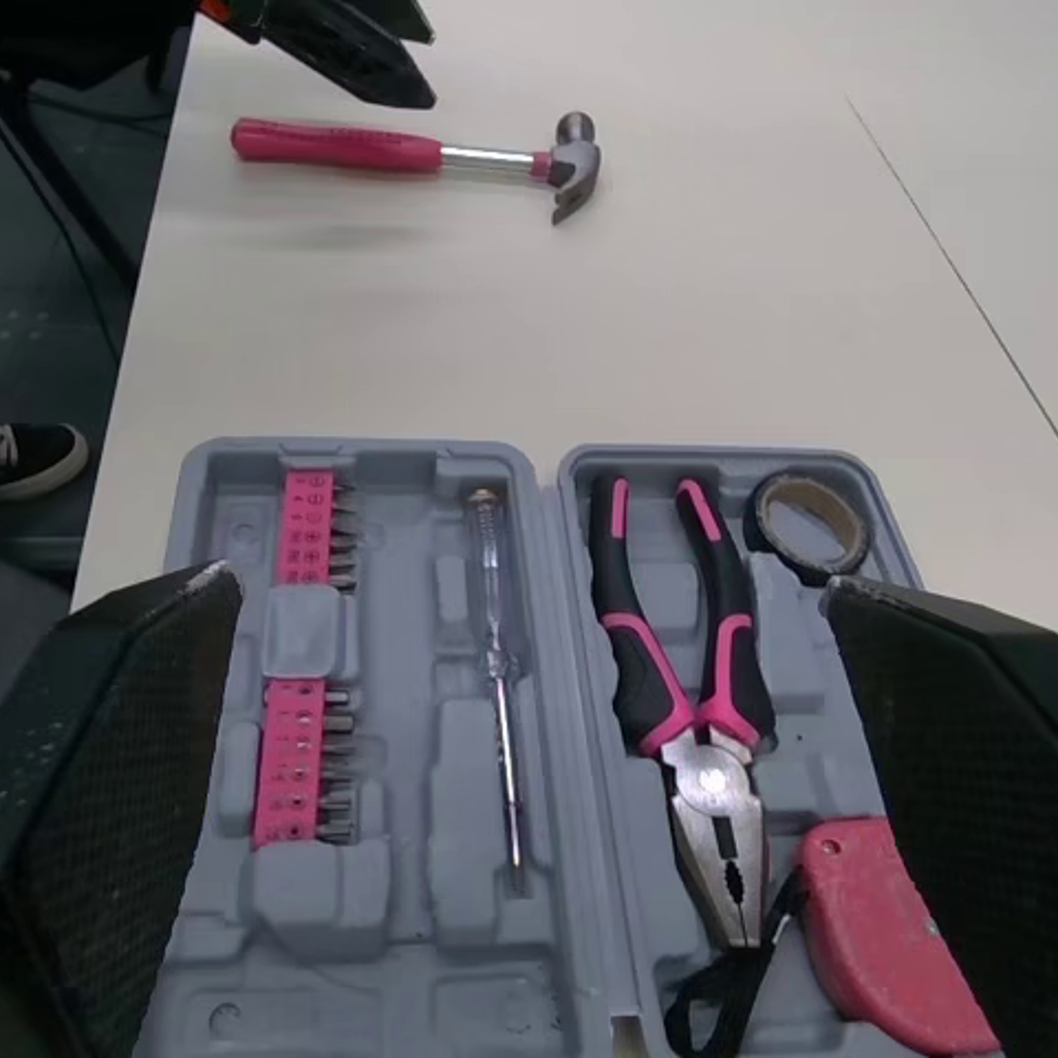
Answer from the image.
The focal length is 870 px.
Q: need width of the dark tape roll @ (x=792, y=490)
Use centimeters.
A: roughly 4.3 cm
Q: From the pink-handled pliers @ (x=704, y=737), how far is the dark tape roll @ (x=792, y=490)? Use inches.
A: roughly 4.2 in
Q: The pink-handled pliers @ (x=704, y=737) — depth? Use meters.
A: roughly 0.253 m
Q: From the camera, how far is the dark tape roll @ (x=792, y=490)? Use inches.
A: roughly 12.2 in
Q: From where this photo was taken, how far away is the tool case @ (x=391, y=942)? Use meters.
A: roughly 0.216 m
